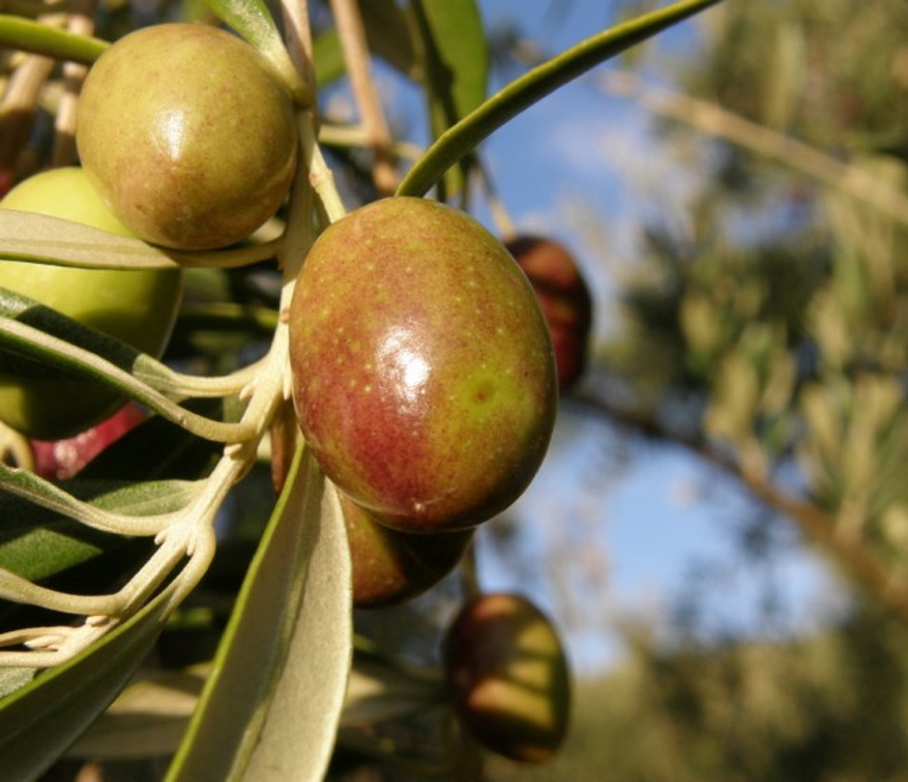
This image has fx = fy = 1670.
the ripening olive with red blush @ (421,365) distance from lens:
11.6 centimeters
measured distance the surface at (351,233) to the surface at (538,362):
1.7 centimeters
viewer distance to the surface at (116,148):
12.9 centimeters
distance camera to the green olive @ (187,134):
12.6 centimeters
